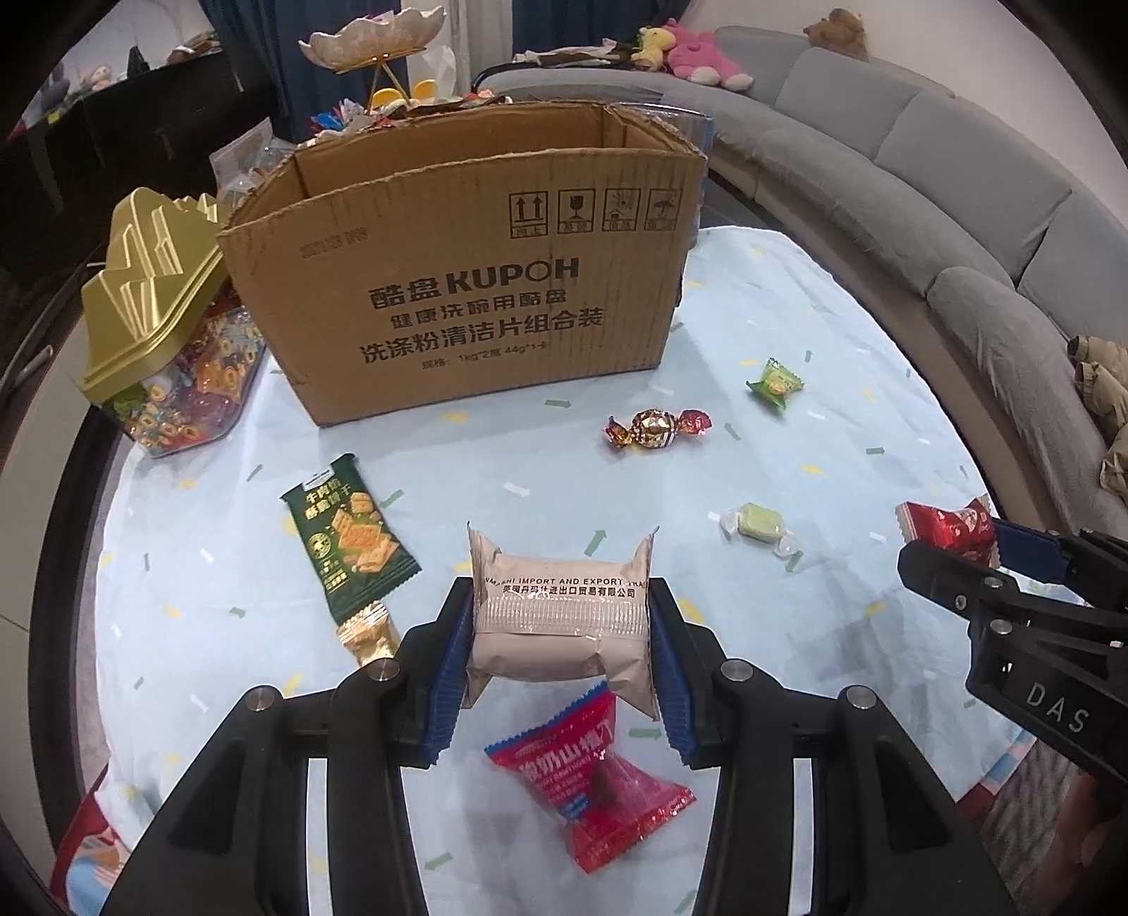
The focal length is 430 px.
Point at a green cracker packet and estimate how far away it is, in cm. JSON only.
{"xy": [358, 558], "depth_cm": 19.9}
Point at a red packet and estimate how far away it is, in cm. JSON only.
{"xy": [612, 806], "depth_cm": 13.1}
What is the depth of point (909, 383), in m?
0.28
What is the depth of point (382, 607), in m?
0.19
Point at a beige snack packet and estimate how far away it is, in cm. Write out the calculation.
Position in the image: (546, 618)
Edges: (474, 621), (649, 626)
Size in pixels = √((649 − 474)² + (626 − 621)²) = 175 px
Actual size ≈ 4.1 cm
Depth = focal length × actual size ÷ size in pixels = 430 × 4.1 ÷ 175 = 10.1 cm
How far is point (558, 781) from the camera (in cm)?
13.6
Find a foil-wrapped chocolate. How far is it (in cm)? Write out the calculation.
Position in the image: (652, 428)
Edges: (605, 428), (708, 428)
Size in pixels = 708 − 605 = 103 px
Actual size ≈ 5.9 cm
Depth = focal length × actual size ÷ size in pixels = 430 × 5.9 ÷ 103 = 24.6 cm
